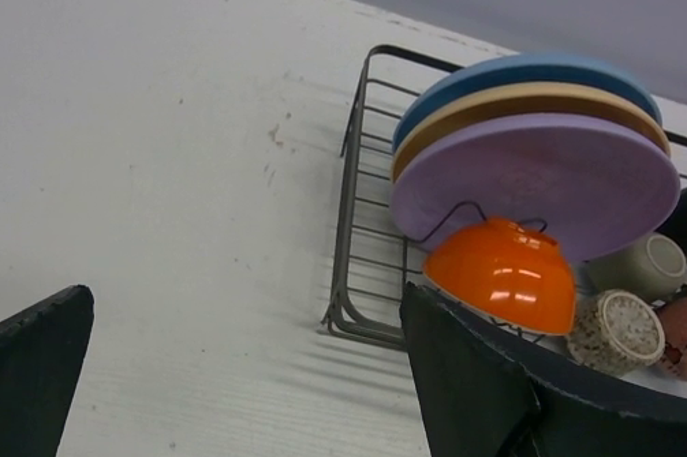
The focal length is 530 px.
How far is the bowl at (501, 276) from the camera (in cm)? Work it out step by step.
Real size ≈ 10.4 cm
Opposite edges: (440, 245), (575, 297)
Size in pixels = √((575 − 440)² + (297 − 245)²) = 145 px
Distance = focal length × real size ÷ size in pixels = 530 × 10.4 ÷ 145 = 38.0 cm
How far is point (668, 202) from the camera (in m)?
0.38
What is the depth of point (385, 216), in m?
0.50
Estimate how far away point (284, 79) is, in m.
0.55
